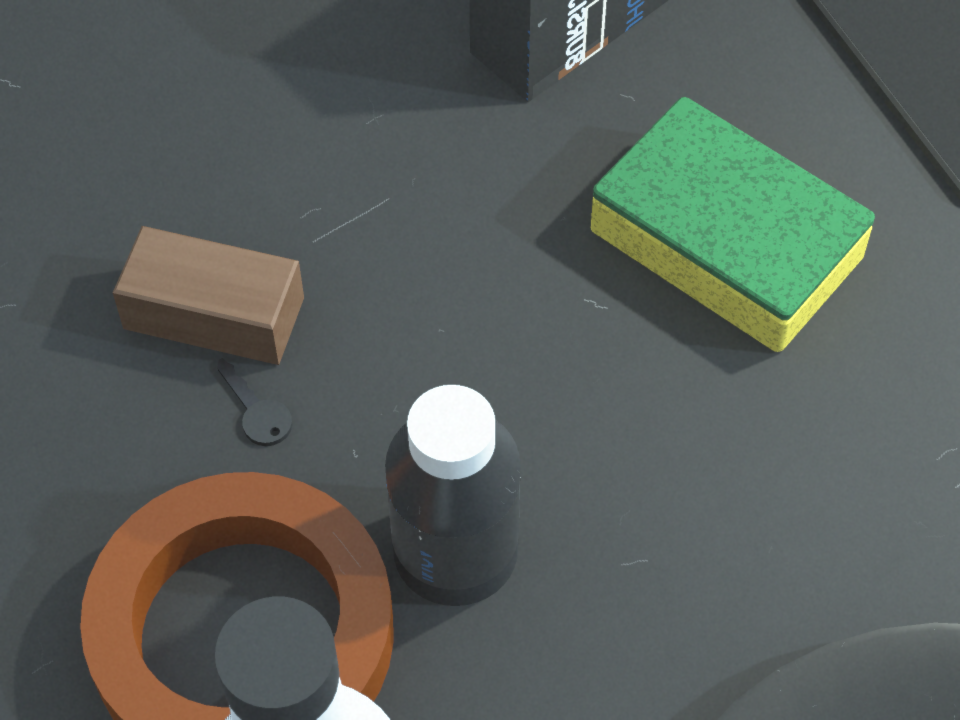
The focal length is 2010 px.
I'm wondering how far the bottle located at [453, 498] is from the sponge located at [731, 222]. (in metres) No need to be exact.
0.19 m

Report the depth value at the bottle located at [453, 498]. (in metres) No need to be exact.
0.69 m

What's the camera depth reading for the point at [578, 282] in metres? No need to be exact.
0.83 m

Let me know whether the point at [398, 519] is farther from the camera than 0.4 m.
yes

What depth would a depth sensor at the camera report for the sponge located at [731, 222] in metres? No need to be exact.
0.81 m

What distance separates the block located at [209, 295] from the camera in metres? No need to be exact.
0.80 m

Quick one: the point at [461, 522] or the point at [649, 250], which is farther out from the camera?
the point at [649, 250]

